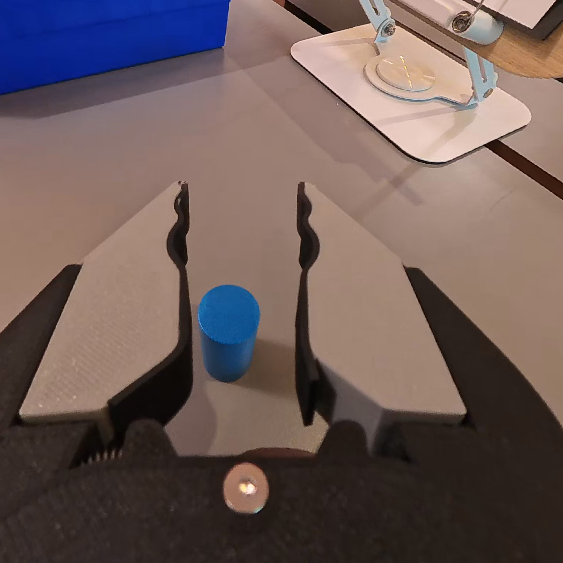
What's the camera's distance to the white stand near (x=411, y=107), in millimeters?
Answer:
378 mm or so.
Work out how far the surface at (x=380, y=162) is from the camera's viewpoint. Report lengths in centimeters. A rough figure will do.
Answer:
Somewhere near 34 cm.
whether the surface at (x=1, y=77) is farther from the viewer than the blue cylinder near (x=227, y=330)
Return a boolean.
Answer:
true
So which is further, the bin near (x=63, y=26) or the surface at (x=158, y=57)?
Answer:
It would be the surface at (x=158, y=57).
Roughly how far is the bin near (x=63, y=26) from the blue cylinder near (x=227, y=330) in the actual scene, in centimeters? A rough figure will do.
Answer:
32 cm or so.
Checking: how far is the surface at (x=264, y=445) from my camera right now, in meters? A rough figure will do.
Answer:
About 0.22 m from the camera.
